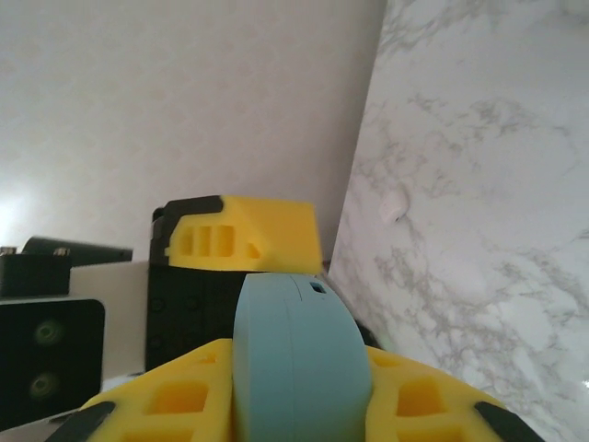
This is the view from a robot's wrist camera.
### How do point [386, 152] and point [330, 411] compare, which is closer to the camera?
[1] point [386, 152]
[2] point [330, 411]
2

### Between point [238, 239] and point [43, 79], how far is it?
[1] 304 mm
[2] 649 mm
[3] 1382 mm
[4] 143 mm
2

### What's the z-distance of point [196, 52] from the camera?
[1] 995 mm
[2] 633 mm
[3] 1564 mm
[4] 403 mm
2

### what is distance of point [47, 300] to the camera
[1] 128 mm
[2] 70 mm
[3] 235 mm
1

### For this image, determine the depth of point [238, 239].
[1] 114 mm
[2] 72 mm
[3] 182 mm
[4] 45 mm
1

### Checking: how far is point [43, 79] from my camera right now?
[1] 576 mm
[2] 834 mm
1

